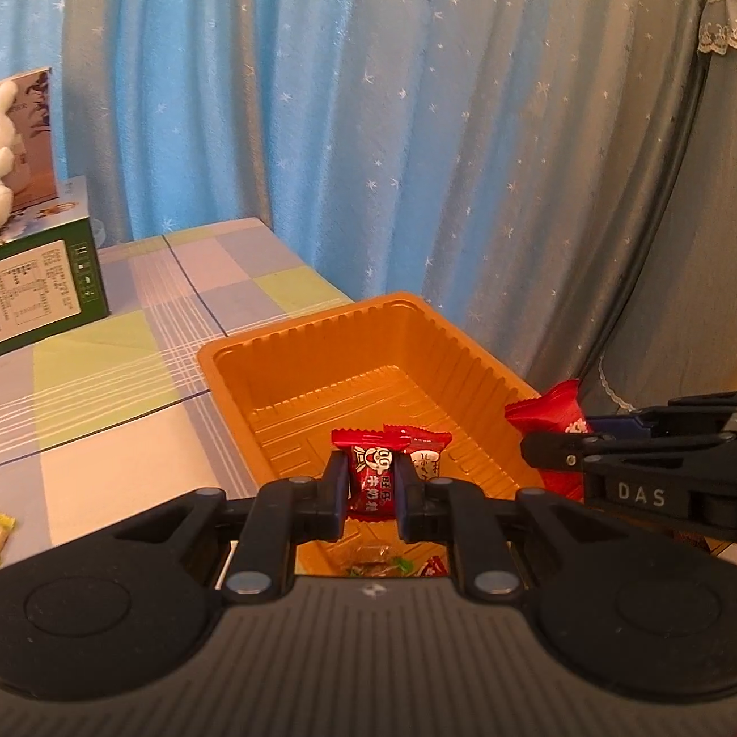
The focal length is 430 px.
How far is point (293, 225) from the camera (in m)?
0.804
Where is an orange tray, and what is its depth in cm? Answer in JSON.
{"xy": [376, 361], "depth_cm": 40.9}
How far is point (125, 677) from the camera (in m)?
0.035
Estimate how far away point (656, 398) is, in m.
0.942
